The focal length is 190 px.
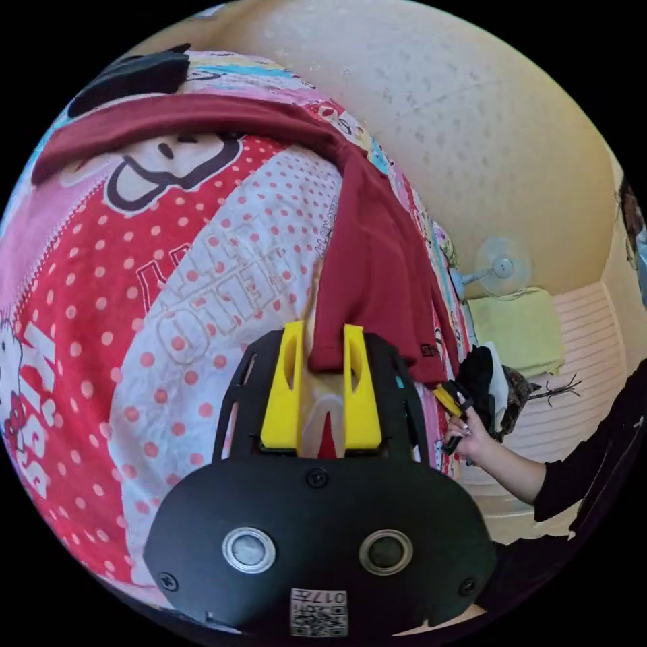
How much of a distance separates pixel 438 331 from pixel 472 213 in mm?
1434

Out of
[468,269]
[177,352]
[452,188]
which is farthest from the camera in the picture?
[468,269]

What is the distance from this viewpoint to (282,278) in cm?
16.7

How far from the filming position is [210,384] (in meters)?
0.108

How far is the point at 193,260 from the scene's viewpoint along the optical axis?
0.115 meters

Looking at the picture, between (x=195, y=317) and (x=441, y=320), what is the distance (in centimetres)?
71.3

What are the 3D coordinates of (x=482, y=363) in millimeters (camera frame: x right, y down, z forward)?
(665, 141, 636)

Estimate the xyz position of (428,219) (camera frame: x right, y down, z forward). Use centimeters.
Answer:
(81.1, -87.6, 122.0)

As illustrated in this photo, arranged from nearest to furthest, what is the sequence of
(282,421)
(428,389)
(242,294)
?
(282,421)
(242,294)
(428,389)

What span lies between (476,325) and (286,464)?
2710 mm

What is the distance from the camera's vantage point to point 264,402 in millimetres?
74

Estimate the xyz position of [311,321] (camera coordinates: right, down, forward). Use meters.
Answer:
(-0.015, -0.008, 0.180)

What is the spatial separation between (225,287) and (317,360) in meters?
0.095

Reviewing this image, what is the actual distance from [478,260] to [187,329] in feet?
5.594

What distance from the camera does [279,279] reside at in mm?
164

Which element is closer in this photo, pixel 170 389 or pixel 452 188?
pixel 170 389

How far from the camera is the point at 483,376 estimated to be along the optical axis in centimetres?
59.3

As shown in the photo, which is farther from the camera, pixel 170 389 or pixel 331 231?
pixel 331 231

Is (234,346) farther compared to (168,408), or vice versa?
(234,346)

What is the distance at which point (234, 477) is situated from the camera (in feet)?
0.143

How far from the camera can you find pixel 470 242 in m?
1.398

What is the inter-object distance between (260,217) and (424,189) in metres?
1.593

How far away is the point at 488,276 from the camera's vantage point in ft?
3.608
